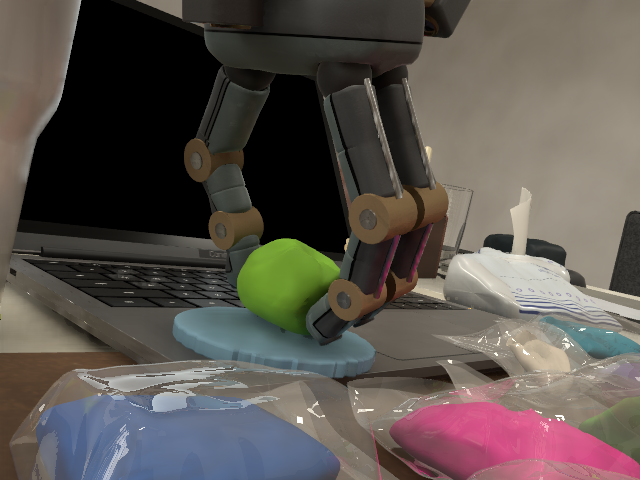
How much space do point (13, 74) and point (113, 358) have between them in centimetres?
9.6

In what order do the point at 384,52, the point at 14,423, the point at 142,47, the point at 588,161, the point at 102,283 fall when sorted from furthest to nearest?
the point at 588,161 → the point at 142,47 → the point at 102,283 → the point at 384,52 → the point at 14,423

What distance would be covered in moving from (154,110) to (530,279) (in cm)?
33.4

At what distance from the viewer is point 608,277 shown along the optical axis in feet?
9.47

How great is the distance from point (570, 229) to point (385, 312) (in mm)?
2967

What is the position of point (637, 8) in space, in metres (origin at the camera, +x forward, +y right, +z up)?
(2.910, 1.543, 1.125)

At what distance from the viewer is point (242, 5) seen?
163 mm

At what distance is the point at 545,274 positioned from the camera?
1.732 ft

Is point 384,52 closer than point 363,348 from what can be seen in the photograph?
Yes

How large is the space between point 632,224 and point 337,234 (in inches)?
64.14

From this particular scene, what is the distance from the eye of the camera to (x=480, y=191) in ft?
11.36

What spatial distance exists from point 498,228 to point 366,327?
3.21 meters

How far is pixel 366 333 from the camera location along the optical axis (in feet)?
0.92

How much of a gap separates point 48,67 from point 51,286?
10.7 cm

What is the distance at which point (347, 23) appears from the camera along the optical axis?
0.529 ft

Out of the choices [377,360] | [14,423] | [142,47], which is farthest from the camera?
[142,47]

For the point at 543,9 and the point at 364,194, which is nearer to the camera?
the point at 364,194

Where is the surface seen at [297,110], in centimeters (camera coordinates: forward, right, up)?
(54.4, -2.0, 11.8)

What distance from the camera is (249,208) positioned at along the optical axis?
23.4 centimetres

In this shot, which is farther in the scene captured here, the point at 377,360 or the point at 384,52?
the point at 377,360

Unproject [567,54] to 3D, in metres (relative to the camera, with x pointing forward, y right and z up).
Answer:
(3.152, 1.303, 0.977)

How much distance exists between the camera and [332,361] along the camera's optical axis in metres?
0.19

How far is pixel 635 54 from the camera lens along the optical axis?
289.6 cm
